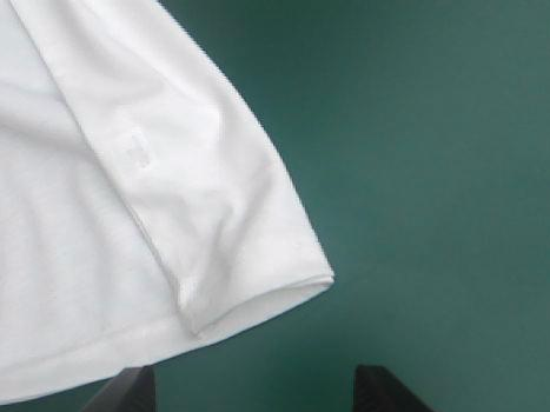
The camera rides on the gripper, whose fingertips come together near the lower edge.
Operator: Up or down from the gripper's aim in the wrist cam: how far to the hemmed sleeve? Tell me briefly.
Robot: About 1.9 cm up.
Operator: Gripper needs to go left or right to reach the white cloth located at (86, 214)? Tell me briefly.
Robot: Left, I think.
Operator: How far off is the hemmed sleeve from whoever took this picture? Tell me briefly.
Robot: Estimated at 28.1 cm.
Operator: Left/right offset of the hemmed sleeve with respect to the end effector? Tell me briefly.
Robot: Maybe 2.9 cm left.
Operator: Is the gripper going to be short of the white cloth even after moving 7 cm in the direction it points? Write 1 for yes and 0 for no.
Robot: 1
